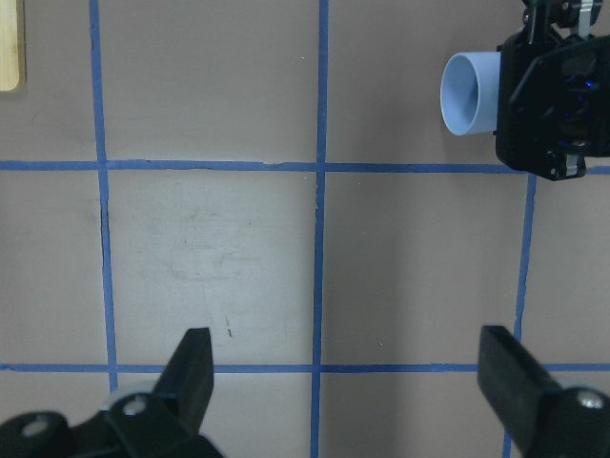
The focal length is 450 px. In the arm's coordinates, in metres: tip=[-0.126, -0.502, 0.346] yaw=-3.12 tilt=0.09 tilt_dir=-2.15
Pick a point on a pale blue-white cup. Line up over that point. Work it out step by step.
Pale blue-white cup: at (471, 75)
Going straight down, the gripper lands at: (314, 221)
Gap right in the picture: about 0.149 m
Gap up in the picture: about 0.144 m
Picture right, in the arm's axes = (cos(yaw), sin(yaw)) = (cos(-3.12), sin(-3.12)) = (-1.000, -0.022)
Picture up, in the arm's axes = (-sin(yaw), cos(yaw)) = (0.022, -1.000)
Move = gap right * picture right + gap up * picture up = 0.149 * (-1.000, -0.022) + 0.144 * (0.022, -1.000) = (-0.146, -0.147) m
Target = tip + move = (-0.126, -0.502) + (-0.146, -0.147) = (-0.272, -0.649) m
Length of the move = sqrt((-0.146)^2 + (-0.147)^2) = 0.207 m
Lined up to begin with (within 0.02 m)? 0.207 >= 0.02, so no
